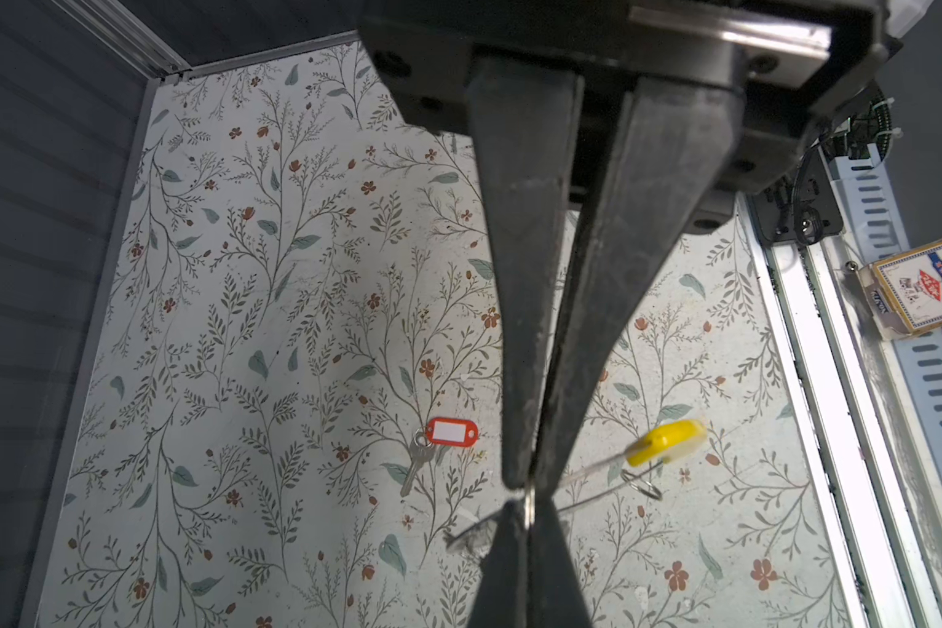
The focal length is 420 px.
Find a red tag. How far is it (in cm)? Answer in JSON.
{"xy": [452, 432], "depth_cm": 37.7}
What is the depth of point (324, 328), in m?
0.429
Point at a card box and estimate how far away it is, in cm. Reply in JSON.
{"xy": [938, 282], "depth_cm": 33.1}
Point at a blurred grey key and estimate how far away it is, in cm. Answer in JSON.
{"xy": [471, 536], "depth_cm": 35.1}
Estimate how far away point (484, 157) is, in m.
0.075
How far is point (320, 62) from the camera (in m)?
0.539
